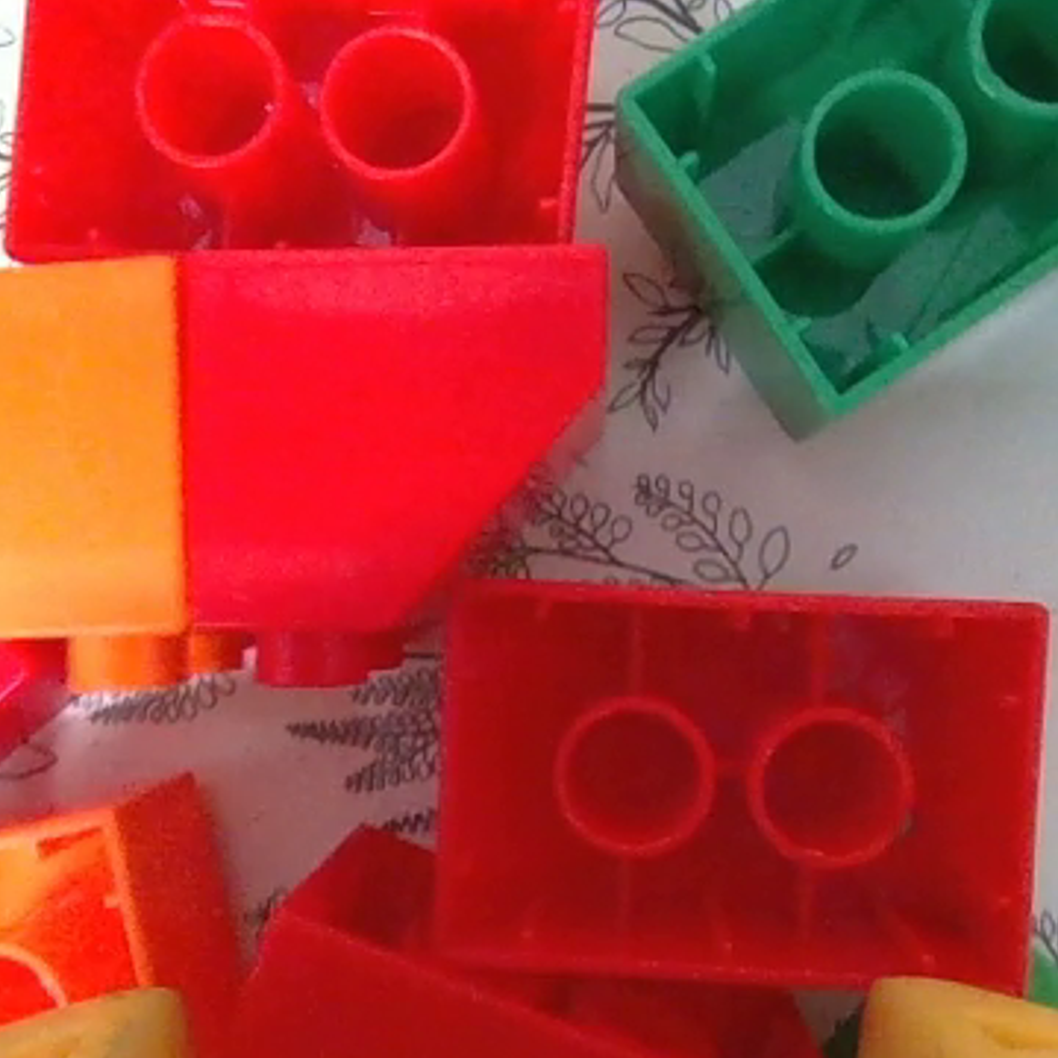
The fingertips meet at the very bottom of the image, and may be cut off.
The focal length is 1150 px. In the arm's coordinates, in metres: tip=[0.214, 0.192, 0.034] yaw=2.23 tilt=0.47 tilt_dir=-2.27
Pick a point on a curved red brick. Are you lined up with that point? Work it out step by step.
Curved red brick: pixel (448, 1027)
Spot straight below the gripper: (528, 1038)
Gap right in the picture ≈ -0.005 m
Gap up in the picture ≈ 0.004 m
Picture right, in the arm's axes = (cos(yaw), sin(yaw)) = (cos(2.23), sin(2.23)) = (-0.612, 0.790)
Picture up, in the arm's axes = (-sin(yaw), cos(yaw)) = (-0.790, -0.612)
Move = gap right × picture right + gap up × picture up = -0.005 × (-0.612, 0.790) + 0.004 × (-0.790, -0.612) = (0.000, -0.006) m
Target = tip + move = (0.214, 0.192) + (0.000, -0.006) = (0.214, 0.186) m
Length of the move = √(0.000² + (-0.006)²) = 0.006 m
Lined up (within 0.02 m)? 0.006 < 0.02, so yes
